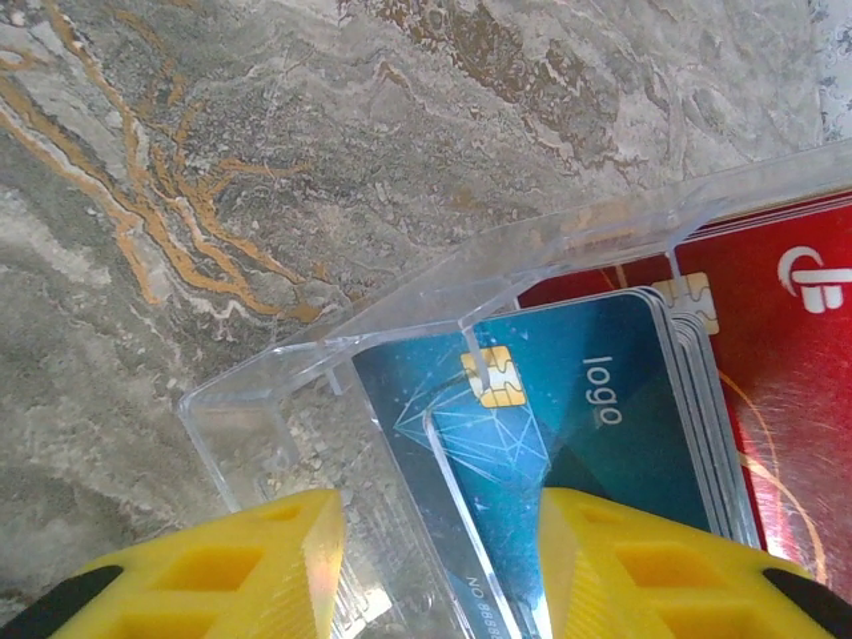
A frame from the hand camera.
In Hebrew reading order, which of the red card @ (x=774, y=282) or the blue card @ (x=578, y=412) would be read last? Answer in JSON. -> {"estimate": "the blue card"}
On which side of the red card @ (x=774, y=282), left or right as the camera sees it, should a brace go so it doesn't tip when the gripper pushes it sideways? Answer in JSON. -> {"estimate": "right"}
